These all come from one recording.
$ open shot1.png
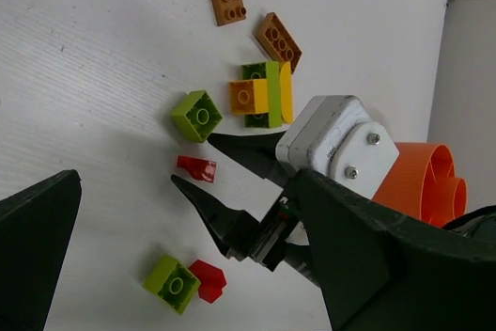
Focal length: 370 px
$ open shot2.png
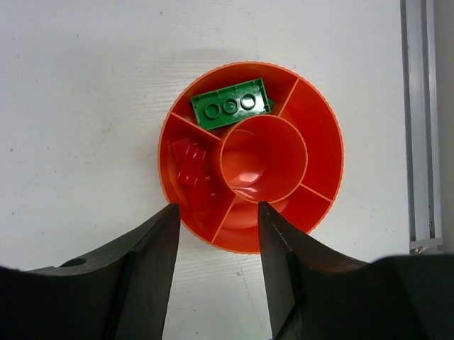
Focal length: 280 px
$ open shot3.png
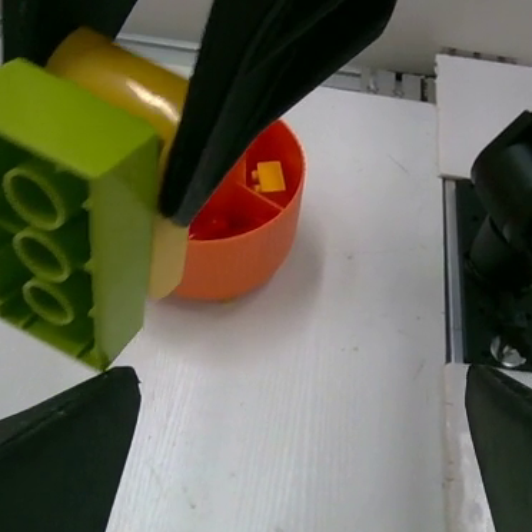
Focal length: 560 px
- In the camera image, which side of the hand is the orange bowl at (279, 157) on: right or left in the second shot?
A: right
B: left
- A
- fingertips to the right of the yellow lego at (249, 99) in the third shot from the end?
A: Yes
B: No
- B
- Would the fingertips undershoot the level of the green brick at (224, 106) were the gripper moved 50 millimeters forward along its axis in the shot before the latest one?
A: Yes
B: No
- A
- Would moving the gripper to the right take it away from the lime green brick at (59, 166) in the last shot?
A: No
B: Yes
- B
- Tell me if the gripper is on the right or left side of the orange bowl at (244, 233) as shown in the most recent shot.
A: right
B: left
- A
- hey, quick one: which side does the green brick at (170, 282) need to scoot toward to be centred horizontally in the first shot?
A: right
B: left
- A
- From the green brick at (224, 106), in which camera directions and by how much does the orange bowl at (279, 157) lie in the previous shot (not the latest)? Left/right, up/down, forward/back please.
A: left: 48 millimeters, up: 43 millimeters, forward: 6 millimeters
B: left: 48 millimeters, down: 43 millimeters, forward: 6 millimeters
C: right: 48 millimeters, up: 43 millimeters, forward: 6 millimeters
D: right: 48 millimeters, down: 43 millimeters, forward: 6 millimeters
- D
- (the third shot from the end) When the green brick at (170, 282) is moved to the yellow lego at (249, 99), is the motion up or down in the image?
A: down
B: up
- B
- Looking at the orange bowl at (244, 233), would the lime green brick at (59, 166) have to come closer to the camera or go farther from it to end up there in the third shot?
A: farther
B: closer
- A
